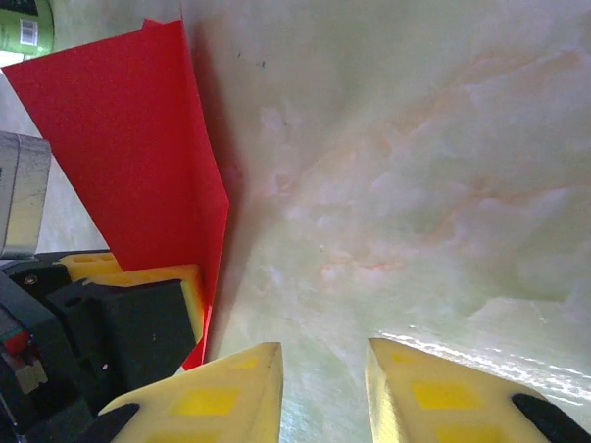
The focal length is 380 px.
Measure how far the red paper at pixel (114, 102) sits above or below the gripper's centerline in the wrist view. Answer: up by 4.4 centimetres
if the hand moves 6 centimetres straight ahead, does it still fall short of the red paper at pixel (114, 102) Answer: yes
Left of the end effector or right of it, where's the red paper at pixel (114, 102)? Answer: left
